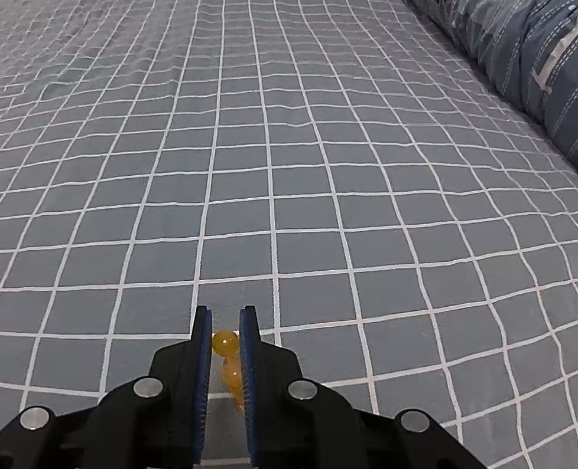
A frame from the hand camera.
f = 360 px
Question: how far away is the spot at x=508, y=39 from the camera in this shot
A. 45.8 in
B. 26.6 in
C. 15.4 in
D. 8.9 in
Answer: C. 15.4 in

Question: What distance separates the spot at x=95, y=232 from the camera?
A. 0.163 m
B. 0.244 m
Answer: B. 0.244 m

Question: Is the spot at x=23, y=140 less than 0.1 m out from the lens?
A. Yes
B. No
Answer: B. No

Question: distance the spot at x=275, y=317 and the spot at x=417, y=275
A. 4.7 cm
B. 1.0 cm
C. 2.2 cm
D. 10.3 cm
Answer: D. 10.3 cm

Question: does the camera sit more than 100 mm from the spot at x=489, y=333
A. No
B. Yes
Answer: B. Yes

